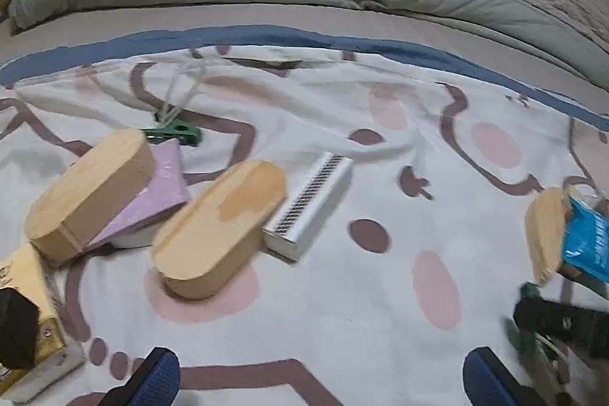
breadth of the white ridged box = 0.023m
camera depth of the white ridged box = 0.179m
